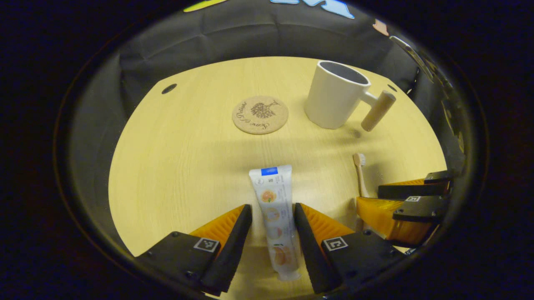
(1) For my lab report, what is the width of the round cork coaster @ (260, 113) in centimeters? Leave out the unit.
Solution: 8.9
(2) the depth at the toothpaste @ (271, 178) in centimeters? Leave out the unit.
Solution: 14.1
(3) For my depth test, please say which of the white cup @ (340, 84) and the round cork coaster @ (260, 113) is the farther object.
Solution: round cork coaster
